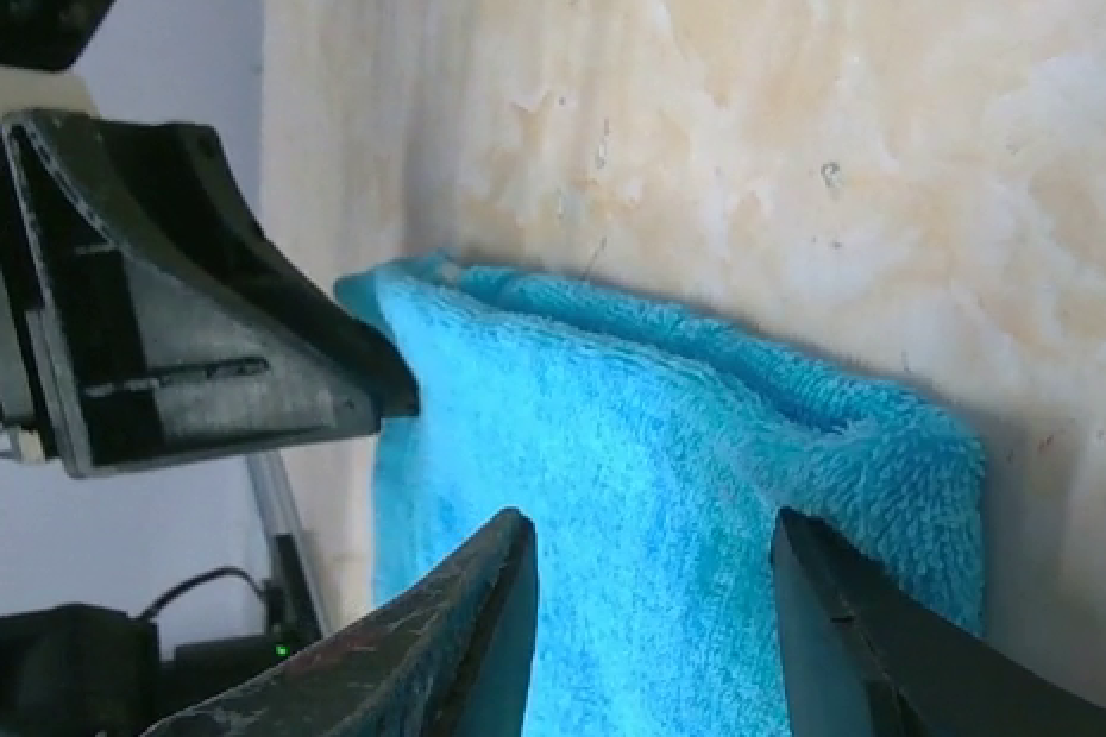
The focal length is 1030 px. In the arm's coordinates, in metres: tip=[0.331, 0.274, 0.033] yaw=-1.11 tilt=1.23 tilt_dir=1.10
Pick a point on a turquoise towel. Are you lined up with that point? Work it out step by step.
Turquoise towel: at (624, 417)
Going straight down, the gripper lands at: (728, 523)
Gap right in the picture: about -0.028 m
Gap up in the picture: about 0.015 m
Picture right, in the arm's axes = (cos(yaw), sin(yaw)) = (cos(-1.11), sin(-1.11)) = (0.445, -0.896)
Picture up, in the arm's axes = (-sin(yaw), cos(yaw)) = (0.896, 0.445)
Move = gap right * picture right + gap up * picture up = -0.028 * (0.445, -0.896) + 0.015 * (0.896, 0.445) = (0.001, 0.032) m
Goal = tip + move = (0.331, 0.274) + (0.001, 0.032) = (0.332, 0.306) m
Length of the move = sqrt(0.001^2 + 0.032^2) = 0.032 m
Lined up (within 0.02 m)? 0.032 >= 0.02, so no
